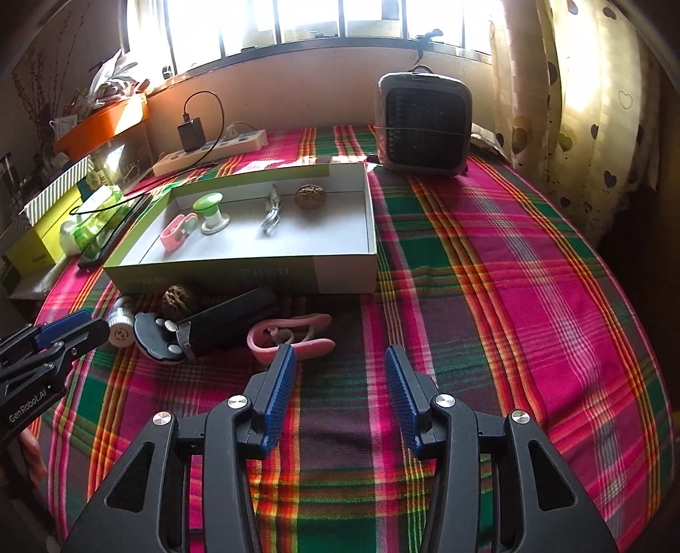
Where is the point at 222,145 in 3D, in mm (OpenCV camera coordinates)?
(-219, -263, 408)

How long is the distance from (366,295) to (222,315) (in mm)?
95

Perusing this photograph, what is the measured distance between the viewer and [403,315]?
0.539 ft

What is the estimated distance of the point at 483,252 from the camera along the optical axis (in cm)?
20.0

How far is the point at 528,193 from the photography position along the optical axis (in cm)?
28.1

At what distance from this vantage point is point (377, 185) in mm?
285

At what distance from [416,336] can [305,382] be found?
0.071m

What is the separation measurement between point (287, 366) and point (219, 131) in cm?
64.0

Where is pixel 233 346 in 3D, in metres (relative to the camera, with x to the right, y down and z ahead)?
(-0.066, 0.039, 0.153)

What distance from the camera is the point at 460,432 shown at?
0.060 m

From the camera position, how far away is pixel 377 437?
0.376ft

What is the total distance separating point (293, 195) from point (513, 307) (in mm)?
239

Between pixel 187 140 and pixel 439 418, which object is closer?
pixel 439 418

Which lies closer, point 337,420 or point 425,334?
point 337,420

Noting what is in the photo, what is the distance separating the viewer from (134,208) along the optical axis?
0.317 meters

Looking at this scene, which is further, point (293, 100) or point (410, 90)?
point (293, 100)

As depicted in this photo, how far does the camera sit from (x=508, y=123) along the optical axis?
351 millimetres

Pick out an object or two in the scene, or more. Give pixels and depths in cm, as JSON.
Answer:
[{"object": "pink clip", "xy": [293, 334], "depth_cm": 14.7}, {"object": "box", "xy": [238, 275], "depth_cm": 16.6}, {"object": "walnut", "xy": [311, 196], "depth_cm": 23.4}, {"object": "black case", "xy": [232, 317], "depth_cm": 14.1}, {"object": "plaid bench", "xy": [489, 277], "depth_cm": 18.1}]
